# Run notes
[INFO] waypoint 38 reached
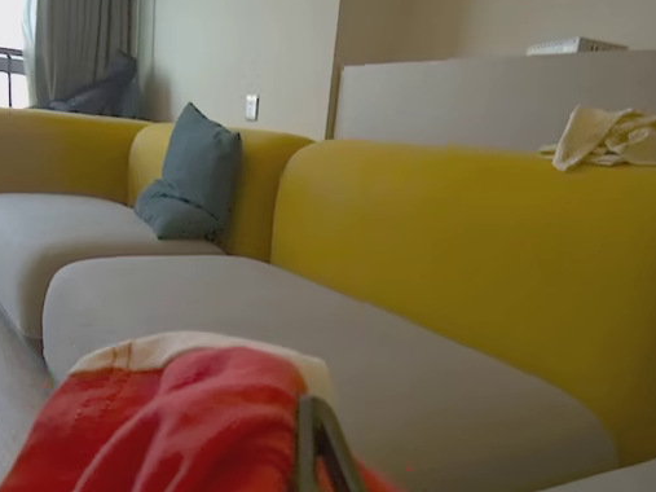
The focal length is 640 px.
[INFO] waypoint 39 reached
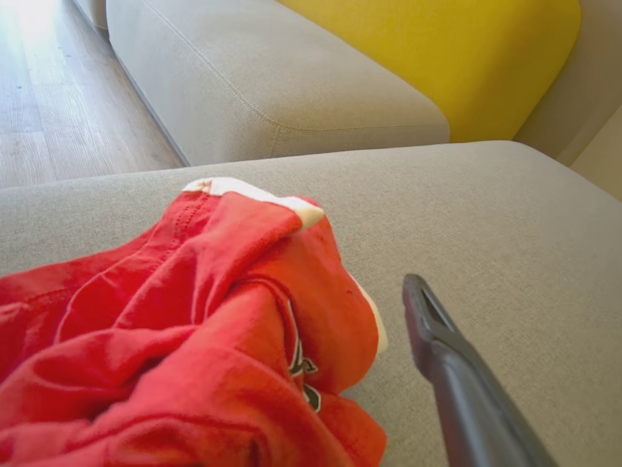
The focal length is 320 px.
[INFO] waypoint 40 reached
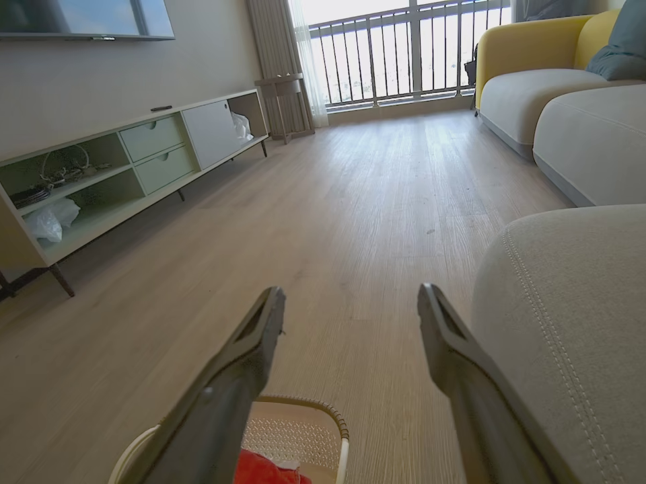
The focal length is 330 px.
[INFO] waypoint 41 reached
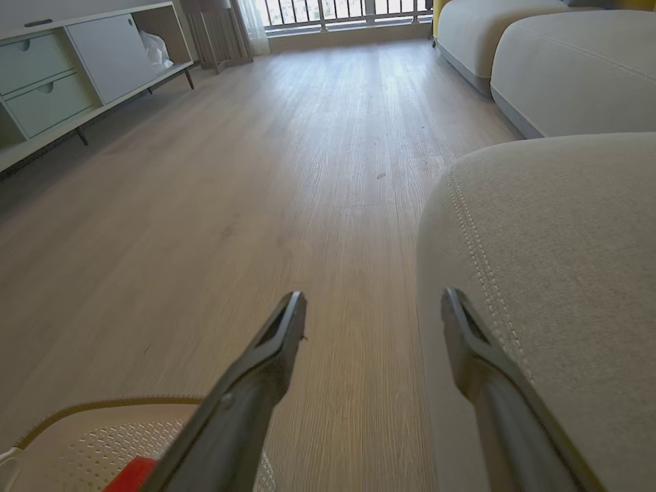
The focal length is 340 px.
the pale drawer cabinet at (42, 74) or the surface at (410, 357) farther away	the pale drawer cabinet at (42, 74)
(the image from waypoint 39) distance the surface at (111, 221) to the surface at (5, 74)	1.3 m
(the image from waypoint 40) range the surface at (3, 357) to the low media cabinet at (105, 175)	0.7 m
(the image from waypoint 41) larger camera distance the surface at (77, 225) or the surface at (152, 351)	the surface at (77, 225)
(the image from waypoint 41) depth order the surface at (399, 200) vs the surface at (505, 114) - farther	the surface at (505, 114)
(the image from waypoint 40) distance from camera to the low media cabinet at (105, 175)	1.4 m
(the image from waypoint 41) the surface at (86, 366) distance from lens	0.7 m
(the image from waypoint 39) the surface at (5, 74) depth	1.1 m
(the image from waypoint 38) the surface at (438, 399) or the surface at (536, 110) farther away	the surface at (536, 110)
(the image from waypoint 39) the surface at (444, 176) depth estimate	0.4 m
